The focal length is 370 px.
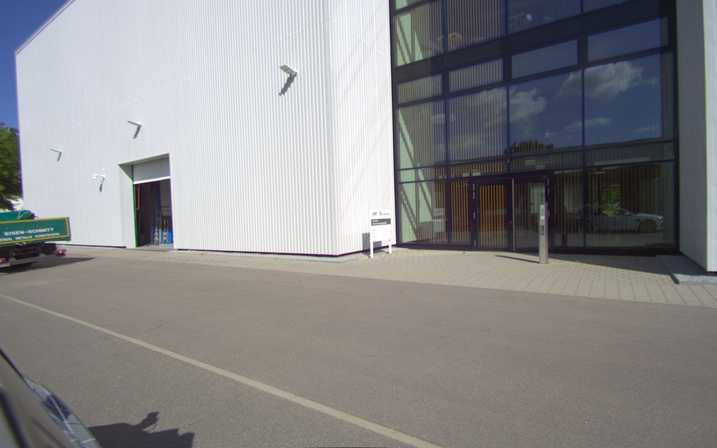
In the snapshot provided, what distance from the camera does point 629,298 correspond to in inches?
224

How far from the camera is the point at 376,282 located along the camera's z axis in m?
7.81

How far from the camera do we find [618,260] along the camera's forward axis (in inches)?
370

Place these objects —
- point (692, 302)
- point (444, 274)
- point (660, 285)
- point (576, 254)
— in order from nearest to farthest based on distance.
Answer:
point (692, 302)
point (660, 285)
point (444, 274)
point (576, 254)

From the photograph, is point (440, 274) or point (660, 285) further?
point (440, 274)

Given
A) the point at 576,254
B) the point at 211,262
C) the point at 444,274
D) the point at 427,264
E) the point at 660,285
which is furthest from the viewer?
the point at 211,262

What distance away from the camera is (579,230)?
11124mm

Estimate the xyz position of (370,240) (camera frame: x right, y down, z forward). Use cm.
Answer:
(60, 60, 1311)

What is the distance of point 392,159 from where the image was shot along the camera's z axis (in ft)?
47.7

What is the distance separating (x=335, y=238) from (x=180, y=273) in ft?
14.9

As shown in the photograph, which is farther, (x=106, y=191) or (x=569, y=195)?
(x=106, y=191)

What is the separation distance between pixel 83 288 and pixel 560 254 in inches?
506

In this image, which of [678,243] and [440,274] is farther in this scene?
[678,243]

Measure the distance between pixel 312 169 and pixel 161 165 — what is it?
10.6 metres

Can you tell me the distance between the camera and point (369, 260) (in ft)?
37.2

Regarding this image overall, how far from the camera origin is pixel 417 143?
16485 mm

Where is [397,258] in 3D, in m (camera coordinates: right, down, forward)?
(1.36, 1.08, 11.46)

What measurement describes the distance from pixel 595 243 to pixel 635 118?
3.52m

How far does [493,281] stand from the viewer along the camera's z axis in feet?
24.0

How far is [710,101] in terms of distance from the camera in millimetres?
6624

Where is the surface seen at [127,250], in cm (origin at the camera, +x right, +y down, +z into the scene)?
(-1181, 141, 1954)

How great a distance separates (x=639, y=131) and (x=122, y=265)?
1663cm

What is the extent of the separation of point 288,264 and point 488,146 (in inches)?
298
